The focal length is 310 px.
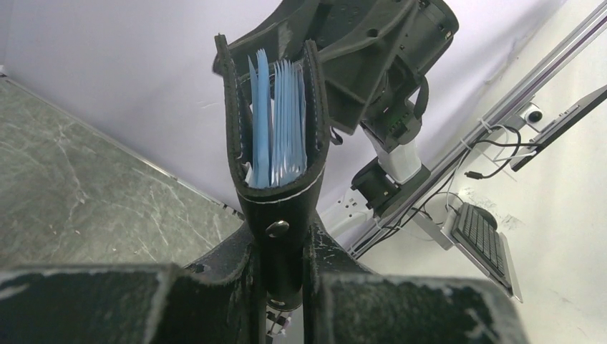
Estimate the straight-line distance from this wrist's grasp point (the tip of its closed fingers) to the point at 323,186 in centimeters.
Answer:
68.3

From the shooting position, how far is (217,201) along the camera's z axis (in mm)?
828

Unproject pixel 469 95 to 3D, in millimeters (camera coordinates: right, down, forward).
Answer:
(409, -192, 754)

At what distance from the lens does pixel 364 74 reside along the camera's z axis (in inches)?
8.03

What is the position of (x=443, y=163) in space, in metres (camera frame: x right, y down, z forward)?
(0.339, -0.025, 0.743)

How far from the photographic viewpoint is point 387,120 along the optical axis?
345 mm

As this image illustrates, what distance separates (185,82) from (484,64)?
2.325 ft

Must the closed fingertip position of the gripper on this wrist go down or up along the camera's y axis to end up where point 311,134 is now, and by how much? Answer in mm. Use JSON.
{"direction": "up", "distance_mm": 28}

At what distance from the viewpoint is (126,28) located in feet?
2.24

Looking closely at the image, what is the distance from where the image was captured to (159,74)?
2.380 feet

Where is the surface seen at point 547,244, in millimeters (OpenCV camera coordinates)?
(885, 252, 1103)

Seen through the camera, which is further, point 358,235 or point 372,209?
point 358,235

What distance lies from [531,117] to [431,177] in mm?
238

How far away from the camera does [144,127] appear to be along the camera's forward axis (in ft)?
2.60

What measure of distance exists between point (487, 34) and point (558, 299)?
1.17 meters

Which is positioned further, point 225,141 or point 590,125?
point 590,125

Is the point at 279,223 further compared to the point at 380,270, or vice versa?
the point at 380,270

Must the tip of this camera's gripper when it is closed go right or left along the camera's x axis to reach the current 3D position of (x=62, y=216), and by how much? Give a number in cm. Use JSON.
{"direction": "left", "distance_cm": 42.2}

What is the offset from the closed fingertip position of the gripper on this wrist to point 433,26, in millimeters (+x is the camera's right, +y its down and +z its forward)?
(123, -149, 124)

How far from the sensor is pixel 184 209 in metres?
0.73

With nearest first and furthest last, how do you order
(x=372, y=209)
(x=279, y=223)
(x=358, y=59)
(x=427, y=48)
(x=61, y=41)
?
(x=279, y=223) → (x=358, y=59) → (x=427, y=48) → (x=372, y=209) → (x=61, y=41)

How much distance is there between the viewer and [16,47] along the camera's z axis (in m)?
0.72

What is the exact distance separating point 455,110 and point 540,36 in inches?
9.22

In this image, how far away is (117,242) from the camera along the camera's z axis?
57.0cm

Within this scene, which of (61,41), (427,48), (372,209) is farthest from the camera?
(61,41)

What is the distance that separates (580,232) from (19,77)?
175.6 cm

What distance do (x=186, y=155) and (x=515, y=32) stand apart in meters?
0.85
